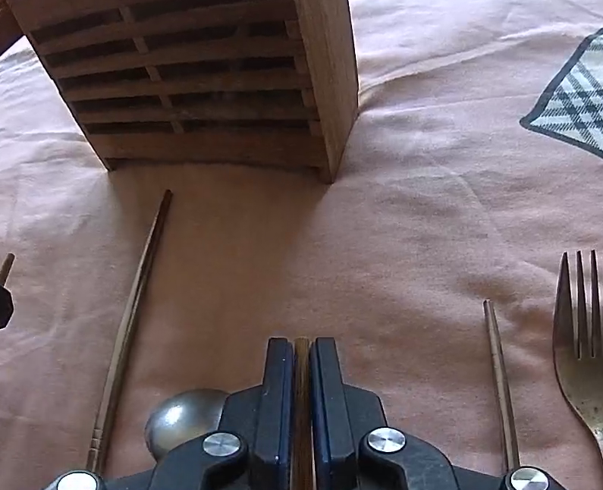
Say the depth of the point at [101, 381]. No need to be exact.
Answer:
0.16 m
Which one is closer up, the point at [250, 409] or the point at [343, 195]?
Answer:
The point at [250, 409]
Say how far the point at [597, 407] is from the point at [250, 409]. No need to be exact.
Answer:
0.10 m
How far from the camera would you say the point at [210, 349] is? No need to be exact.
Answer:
0.16 m
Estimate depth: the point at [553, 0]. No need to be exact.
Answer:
0.27 m
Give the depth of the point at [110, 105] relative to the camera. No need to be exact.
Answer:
0.20 m
